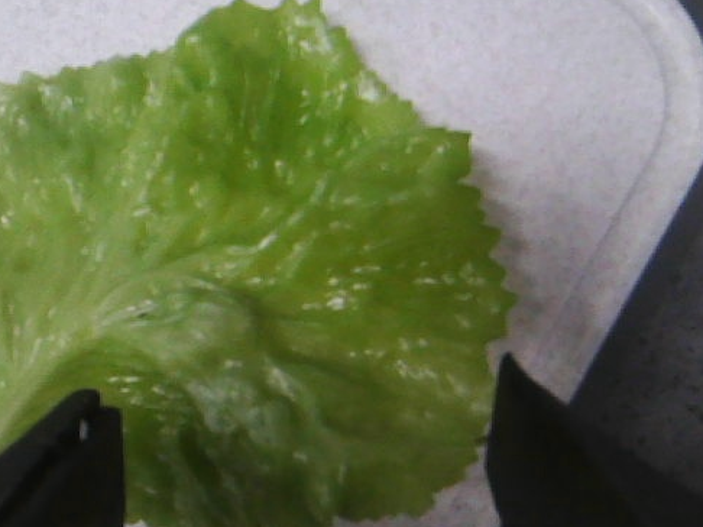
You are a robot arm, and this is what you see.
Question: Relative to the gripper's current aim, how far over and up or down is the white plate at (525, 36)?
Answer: Right by 5.0 cm, up by 5.7 cm.

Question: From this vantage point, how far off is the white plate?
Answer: Approximately 16.2 cm.

